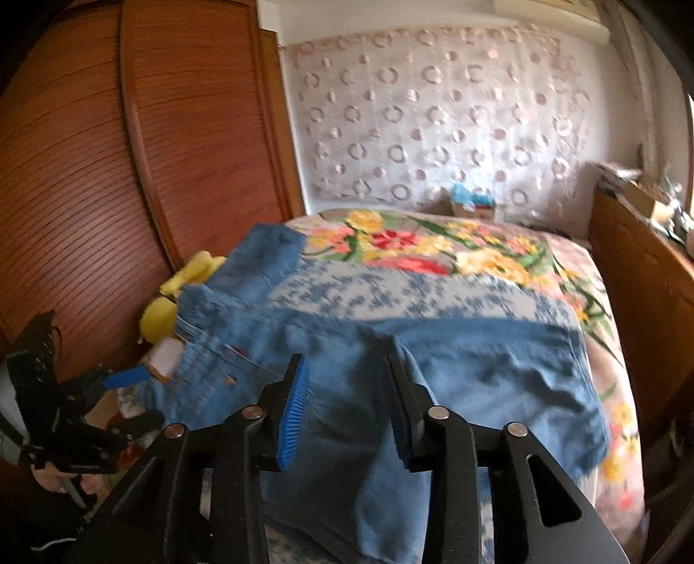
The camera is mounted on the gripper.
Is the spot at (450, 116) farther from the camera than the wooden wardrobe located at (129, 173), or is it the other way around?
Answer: Farther: the spot at (450, 116)
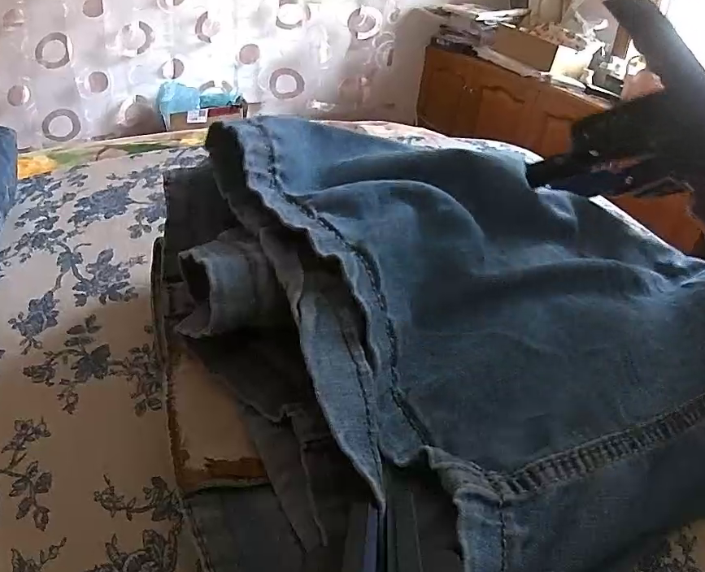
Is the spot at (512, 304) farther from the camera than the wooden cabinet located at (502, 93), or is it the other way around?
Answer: Farther: the wooden cabinet located at (502, 93)
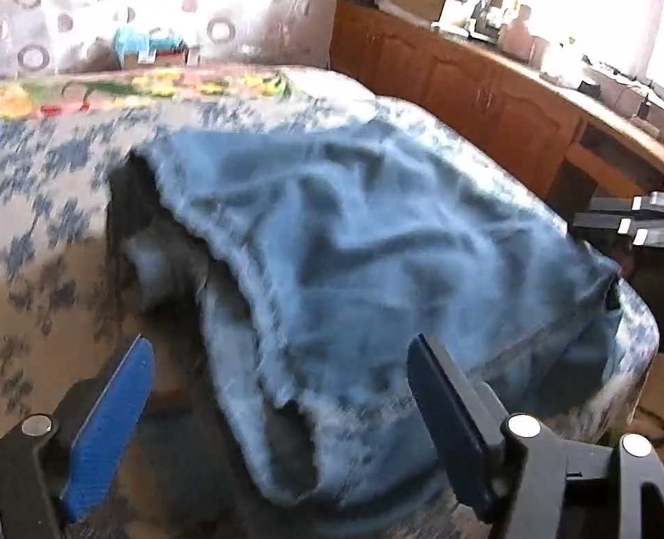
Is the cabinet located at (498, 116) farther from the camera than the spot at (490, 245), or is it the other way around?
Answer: Farther: the cabinet located at (498, 116)
